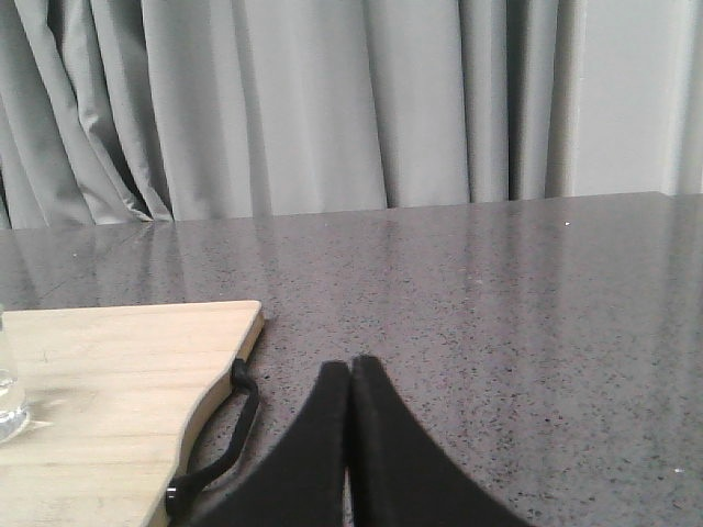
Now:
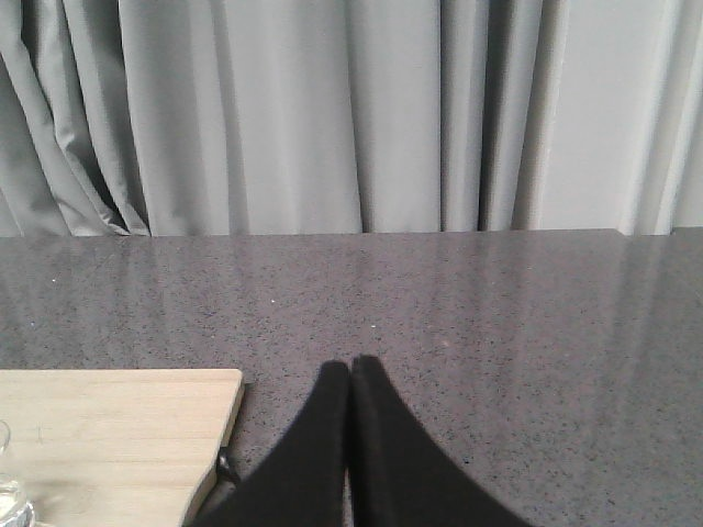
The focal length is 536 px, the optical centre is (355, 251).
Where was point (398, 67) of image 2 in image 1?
[416, 31]
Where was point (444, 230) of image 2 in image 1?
[473, 200]
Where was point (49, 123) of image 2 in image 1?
[73, 105]
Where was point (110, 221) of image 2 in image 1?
[133, 206]
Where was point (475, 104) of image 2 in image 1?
[497, 64]
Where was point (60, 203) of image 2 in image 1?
[85, 192]
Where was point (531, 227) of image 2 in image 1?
[565, 194]
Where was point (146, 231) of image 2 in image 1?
[169, 215]
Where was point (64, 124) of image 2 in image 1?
[87, 106]
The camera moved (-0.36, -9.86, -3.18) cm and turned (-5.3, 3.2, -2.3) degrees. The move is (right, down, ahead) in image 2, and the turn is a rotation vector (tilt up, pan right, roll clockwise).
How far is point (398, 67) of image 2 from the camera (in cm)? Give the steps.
Match in image 1: (416, 31)
Lens distortion: small
Without the rotation = (416, 31) rotated by (5.3, -3.2, 2.3) degrees = (398, -26)
Parallax in y = -26 - 67 = -93 px
Pixels from centre = -26 - 251 = -277 px
Depth = (focal length * move down - pixels from centre * move ahead) / parallax = (536 * (-9.86) - (-277) * (-3.18)) / (-93) = (-5284.96 - 880.86) / (-93) = -6165.82 / (-93) = 66.3 cm
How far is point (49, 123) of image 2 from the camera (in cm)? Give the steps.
Match in image 1: (73, 105)
Lens distortion: small
Without the rotation = (73, 105) rotated by (5.3, -3.2, 2.3) degrees = (31, 32)
Parallax in y = 32 - 123 = -91 px
Pixels from centre = 32 - 251 = -219 px
Depth = (focal length * move down - pixels from centre * move ahead) / parallax = (536 * (-9.86) - (-219) * (-3.18)) / (-91) = (-5284.96 - 696.42) / (-91) = -5981.38 / (-91) = 65.7 cm
